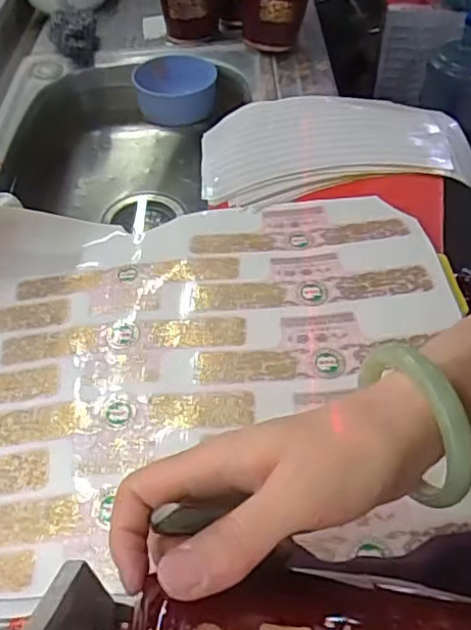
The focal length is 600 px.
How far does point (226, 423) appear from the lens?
41.9cm

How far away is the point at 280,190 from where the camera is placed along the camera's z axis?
0.582 metres

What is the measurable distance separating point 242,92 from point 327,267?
371 millimetres

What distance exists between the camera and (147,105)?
749mm

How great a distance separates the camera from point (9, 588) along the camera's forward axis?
351 millimetres

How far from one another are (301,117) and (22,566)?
535 millimetres

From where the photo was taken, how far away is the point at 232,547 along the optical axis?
0.228 metres

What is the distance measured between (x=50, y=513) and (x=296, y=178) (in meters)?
0.383

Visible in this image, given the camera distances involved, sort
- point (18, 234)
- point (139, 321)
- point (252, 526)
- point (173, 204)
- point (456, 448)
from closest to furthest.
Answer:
point (252, 526) → point (456, 448) → point (139, 321) → point (18, 234) → point (173, 204)

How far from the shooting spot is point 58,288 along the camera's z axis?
1.656 ft

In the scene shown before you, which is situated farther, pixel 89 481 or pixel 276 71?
pixel 276 71

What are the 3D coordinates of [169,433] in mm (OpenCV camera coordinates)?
(-46, 81, 418)

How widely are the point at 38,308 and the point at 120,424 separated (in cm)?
13.4

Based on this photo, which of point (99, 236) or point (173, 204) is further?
point (173, 204)

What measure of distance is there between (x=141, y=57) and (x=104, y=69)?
55 mm

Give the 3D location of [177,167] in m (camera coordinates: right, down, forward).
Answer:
(-0.076, -0.193, 0.767)

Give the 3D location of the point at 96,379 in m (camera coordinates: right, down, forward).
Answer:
(-0.102, 0.047, 0.439)

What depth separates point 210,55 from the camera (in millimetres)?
796

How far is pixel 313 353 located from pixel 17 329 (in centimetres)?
23.4

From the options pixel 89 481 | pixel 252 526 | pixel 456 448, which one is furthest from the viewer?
pixel 89 481

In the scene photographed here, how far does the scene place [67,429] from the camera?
0.421 m

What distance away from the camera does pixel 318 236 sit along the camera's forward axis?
534 millimetres

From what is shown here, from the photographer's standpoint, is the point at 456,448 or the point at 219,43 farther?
the point at 219,43
